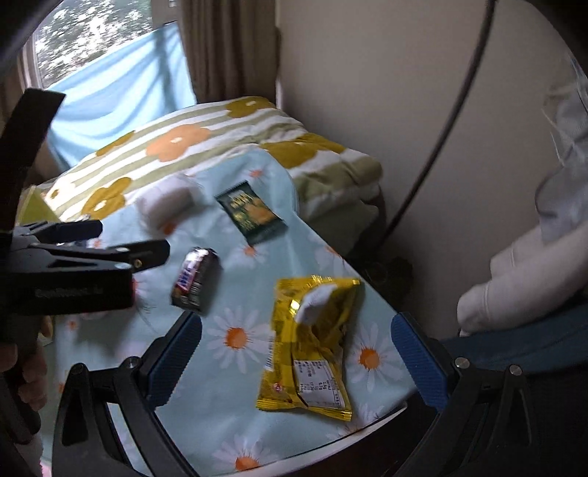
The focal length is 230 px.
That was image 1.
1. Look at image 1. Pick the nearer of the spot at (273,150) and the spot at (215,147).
The spot at (273,150), by the look of it.
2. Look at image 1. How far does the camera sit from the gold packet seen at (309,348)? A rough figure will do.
Close to 0.15 m.
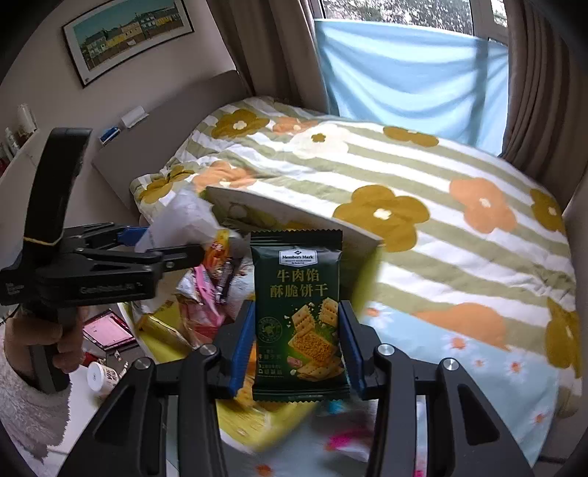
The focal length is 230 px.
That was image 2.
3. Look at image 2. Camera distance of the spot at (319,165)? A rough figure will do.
That's 0.83 m.
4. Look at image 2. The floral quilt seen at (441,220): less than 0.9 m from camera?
yes
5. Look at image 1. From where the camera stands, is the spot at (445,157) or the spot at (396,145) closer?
The spot at (445,157) sits closer.
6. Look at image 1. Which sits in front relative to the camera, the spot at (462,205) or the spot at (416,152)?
That's the spot at (462,205).
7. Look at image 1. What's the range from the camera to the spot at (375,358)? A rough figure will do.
I'd say 0.15 m.
